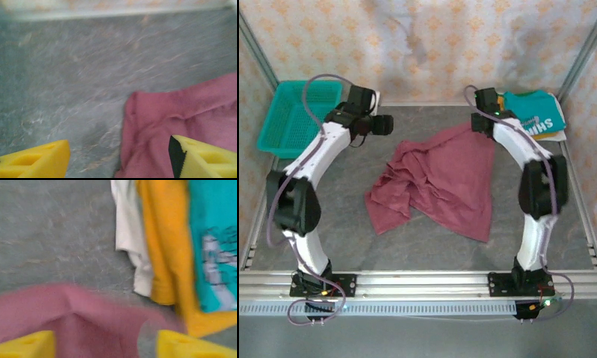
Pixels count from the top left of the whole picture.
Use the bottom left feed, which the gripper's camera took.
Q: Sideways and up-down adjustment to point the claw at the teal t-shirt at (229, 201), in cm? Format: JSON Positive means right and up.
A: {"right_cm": 12.2, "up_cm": 3.9}
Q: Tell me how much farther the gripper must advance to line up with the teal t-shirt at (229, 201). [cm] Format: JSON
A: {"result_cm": 13.8}
